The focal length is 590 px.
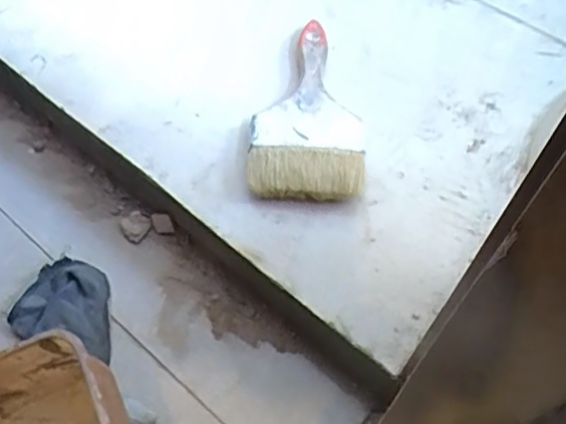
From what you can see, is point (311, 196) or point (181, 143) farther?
point (181, 143)

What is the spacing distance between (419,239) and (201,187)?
18.2 centimetres

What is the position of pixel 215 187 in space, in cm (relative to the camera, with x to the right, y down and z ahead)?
(-5.6, -2.0, 49.2)

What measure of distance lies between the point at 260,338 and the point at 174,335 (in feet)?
0.228

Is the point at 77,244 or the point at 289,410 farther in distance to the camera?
the point at 77,244

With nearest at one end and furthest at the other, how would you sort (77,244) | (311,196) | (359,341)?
(359,341) < (311,196) < (77,244)

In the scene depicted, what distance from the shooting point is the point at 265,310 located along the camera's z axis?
0.476 metres

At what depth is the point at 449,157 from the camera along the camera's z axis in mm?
497

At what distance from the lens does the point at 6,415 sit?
15.75 inches

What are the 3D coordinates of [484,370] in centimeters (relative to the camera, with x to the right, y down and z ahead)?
(7.6, 6.0, 22.0)

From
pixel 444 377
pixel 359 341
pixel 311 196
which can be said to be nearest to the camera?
pixel 444 377

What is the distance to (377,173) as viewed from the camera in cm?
49.0

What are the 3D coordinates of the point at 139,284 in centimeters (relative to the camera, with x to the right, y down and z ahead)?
(-12.2, 6.1, 49.9)

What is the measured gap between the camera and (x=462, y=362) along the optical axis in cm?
23.0

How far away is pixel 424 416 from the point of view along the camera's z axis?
29.2 cm

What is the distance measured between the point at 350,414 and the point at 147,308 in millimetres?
184

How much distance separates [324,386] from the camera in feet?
1.486

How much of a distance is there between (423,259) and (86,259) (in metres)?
0.283

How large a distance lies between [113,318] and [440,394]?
304 mm

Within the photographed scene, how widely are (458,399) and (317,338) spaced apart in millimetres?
206

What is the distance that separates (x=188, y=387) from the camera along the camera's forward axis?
1.479ft

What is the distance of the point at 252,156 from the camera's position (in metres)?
0.487

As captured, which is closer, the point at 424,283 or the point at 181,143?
the point at 424,283
